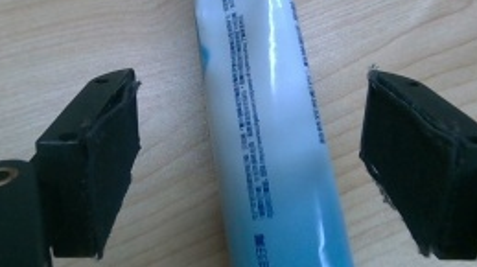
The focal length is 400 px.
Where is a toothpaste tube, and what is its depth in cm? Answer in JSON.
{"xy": [290, 258], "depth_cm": 10.9}
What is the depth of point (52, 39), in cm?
17.5
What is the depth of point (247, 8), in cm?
13.5
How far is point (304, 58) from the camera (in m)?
0.129
